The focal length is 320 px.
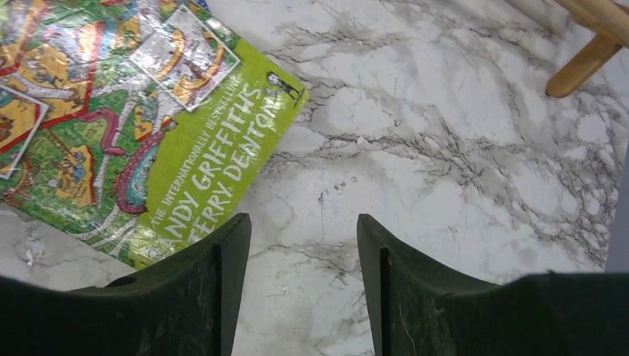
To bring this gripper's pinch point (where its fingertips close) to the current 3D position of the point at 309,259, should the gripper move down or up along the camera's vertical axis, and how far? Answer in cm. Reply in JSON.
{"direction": "down", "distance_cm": 5.2}

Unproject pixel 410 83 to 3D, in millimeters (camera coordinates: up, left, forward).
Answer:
(96, -93, 319)

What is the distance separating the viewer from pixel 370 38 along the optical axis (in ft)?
1.001

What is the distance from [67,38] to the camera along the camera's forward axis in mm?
148

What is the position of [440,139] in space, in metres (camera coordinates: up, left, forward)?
(0.042, -0.127, 0.329)

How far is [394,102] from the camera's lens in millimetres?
312

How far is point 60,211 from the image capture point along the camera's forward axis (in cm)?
15.1

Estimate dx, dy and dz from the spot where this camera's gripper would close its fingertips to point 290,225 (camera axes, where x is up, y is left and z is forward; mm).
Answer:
(-21, 16, 129)

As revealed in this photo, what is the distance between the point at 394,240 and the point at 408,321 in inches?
1.53

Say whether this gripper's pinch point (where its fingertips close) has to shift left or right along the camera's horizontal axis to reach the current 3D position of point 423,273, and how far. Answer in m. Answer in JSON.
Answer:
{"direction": "right", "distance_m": 0.033}

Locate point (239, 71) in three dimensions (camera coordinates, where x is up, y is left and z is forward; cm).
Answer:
(5.8, 4.1, 17.0)

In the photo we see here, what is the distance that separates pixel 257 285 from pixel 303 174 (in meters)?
0.102

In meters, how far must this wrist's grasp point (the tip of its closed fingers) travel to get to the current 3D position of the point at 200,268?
0.068

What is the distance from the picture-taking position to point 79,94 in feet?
0.496

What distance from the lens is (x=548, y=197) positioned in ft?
1.240

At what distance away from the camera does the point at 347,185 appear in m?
0.296

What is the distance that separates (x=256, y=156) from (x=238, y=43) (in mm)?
60

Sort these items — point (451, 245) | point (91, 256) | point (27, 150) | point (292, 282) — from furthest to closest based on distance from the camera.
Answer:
1. point (451, 245)
2. point (292, 282)
3. point (91, 256)
4. point (27, 150)

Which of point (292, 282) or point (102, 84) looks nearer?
point (102, 84)

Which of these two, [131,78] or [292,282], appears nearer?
[131,78]

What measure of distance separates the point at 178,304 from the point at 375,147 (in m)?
0.257

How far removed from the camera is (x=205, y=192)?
16.8 cm

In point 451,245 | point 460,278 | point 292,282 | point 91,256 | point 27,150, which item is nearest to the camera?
point 460,278

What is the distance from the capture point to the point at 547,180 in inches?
14.87

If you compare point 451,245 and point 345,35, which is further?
point 451,245

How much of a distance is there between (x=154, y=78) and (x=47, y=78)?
4.6 cm

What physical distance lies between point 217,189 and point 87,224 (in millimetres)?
63
